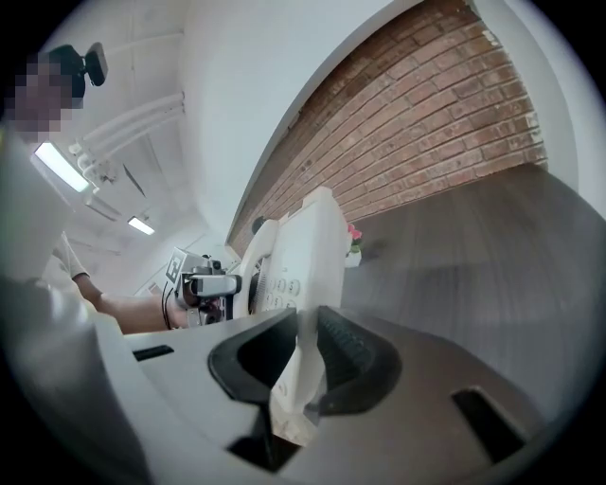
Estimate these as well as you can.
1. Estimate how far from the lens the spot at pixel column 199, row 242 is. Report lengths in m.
Depth: 3.782 metres.
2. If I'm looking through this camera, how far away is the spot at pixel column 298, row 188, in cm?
About 98.4 centimetres.
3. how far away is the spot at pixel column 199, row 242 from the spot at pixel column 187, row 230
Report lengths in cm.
The distance is about 50.8 centimetres.
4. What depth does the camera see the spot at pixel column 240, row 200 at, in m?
Close to 1.387 metres.
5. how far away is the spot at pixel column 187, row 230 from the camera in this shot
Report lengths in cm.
It's 362.7 centimetres away.
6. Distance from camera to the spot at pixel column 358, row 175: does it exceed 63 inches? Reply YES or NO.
NO.
